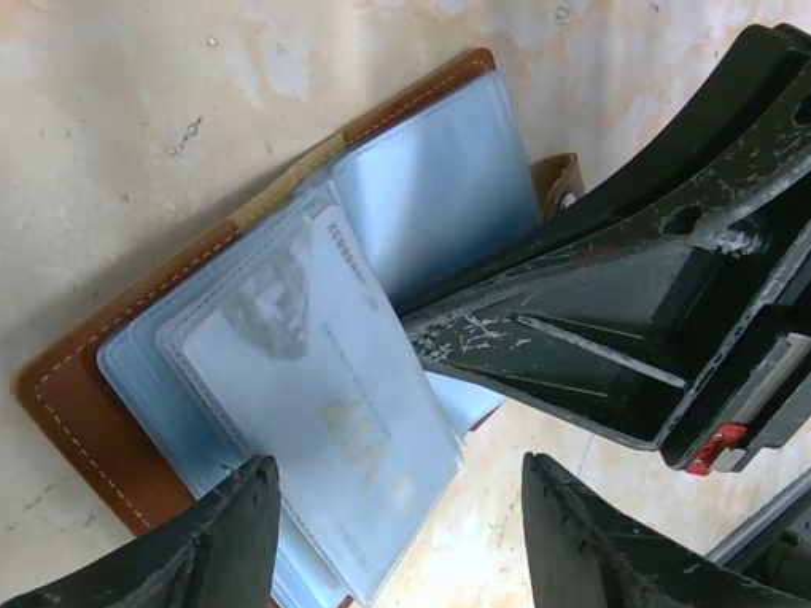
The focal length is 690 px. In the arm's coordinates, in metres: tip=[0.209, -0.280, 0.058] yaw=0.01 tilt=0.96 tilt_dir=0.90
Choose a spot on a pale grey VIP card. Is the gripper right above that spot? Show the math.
Pale grey VIP card: pixel (290, 350)
Going straight down, the gripper lands at: (323, 444)
Gap right in the image ≈ -0.010 m
Gap up in the image ≈ 0.024 m
Image right, in the arm's axes = (cos(yaw), sin(yaw)) = (cos(0.01), sin(0.01)) = (1.000, 0.010)
Image up, in the arm's axes = (-sin(yaw), cos(yaw)) = (-0.010, 1.000)
Move = gap right * image right + gap up * image up = -0.010 * (1.000, 0.010) + 0.024 * (-0.010, 1.000) = (-0.010, 0.024) m
New position = tip + move = (0.209, -0.280) + (-0.010, 0.024) = (0.199, -0.256) m
Distance to move = sqrt((-0.010)^2 + 0.024^2) = 0.026 m
Lined up (within 0.02 m)? 0.026 >= 0.02, so no
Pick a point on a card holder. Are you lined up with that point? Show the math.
Card holder: pixel (70, 401)
Going straight down, the gripper lands at: (323, 444)
Gap right in the image ≈ -0.055 m
Gap up in the image ≈ 0.017 m
Image right, in the arm's axes = (cos(yaw), sin(yaw)) = (cos(0.01), sin(0.01)) = (1.000, 0.010)
Image up, in the arm's axes = (-sin(yaw), cos(yaw)) = (-0.010, 1.000)
Move = gap right * image right + gap up * image up = -0.055 * (1.000, 0.010) + 0.017 * (-0.010, 1.000) = (-0.055, 0.016) m
New position = tip + move = (0.209, -0.280) + (-0.055, 0.016) = (0.154, -0.264) m
Distance to move = sqrt((-0.055)^2 + 0.016^2) = 0.057 m
Lined up (within 0.02 m)? 0.057 >= 0.02, so no
